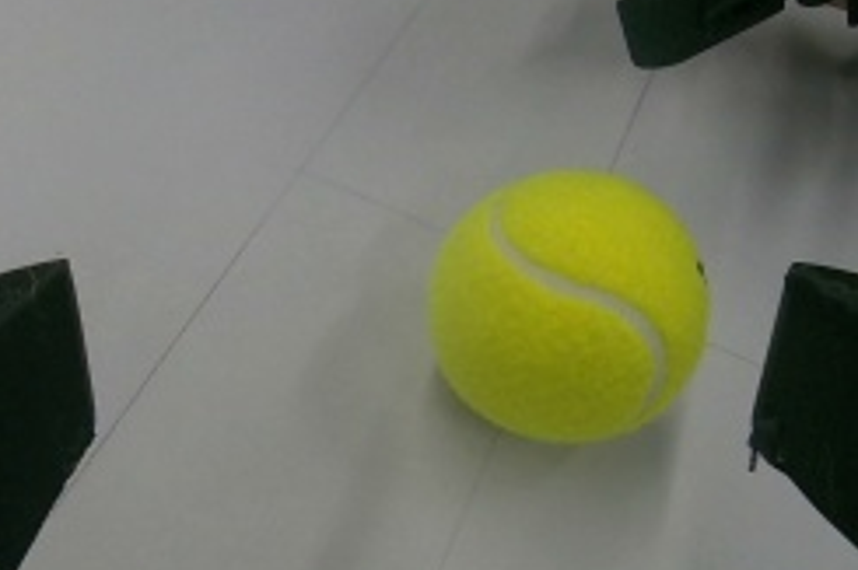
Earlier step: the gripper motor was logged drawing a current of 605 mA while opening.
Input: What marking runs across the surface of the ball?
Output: A pale, curving seam line
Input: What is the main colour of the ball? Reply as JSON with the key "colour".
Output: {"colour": "yellow"}
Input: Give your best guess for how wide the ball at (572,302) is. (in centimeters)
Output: 6.1 cm
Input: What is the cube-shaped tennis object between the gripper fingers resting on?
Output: It's round, and rests on a pale surface.
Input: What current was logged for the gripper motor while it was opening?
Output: The gripper motor was logged drawing 605 mA.
